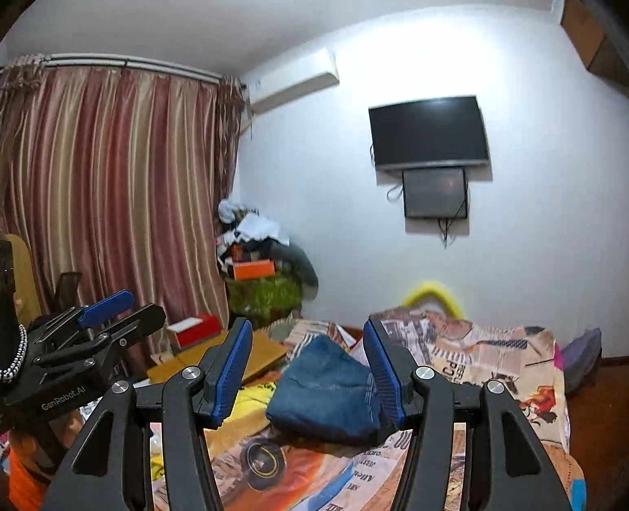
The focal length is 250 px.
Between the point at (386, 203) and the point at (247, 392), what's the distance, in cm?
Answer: about 136.1 cm
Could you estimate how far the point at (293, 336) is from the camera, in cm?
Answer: about 118.7 cm
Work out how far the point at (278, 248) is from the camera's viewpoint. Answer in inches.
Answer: about 67.3 in
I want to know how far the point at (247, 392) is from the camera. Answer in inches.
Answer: about 22.8 in
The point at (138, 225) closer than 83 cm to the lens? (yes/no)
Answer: no
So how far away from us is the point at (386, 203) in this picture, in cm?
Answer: about 155.3 cm
